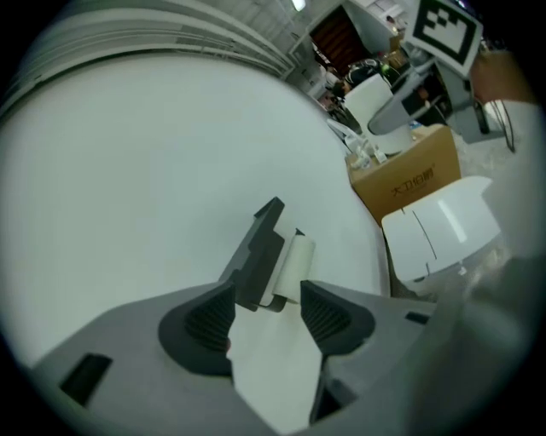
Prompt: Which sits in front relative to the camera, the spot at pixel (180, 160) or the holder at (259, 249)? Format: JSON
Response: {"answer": "holder at (259, 249)"}

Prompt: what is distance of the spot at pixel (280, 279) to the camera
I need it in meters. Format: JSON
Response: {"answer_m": 0.169}

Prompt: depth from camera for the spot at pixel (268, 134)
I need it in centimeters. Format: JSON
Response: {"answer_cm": 48.8}

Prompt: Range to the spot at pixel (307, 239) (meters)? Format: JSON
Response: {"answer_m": 0.211}

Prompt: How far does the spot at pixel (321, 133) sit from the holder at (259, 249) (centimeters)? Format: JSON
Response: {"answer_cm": 139.2}

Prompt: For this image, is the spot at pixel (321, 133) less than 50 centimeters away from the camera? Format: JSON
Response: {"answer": false}

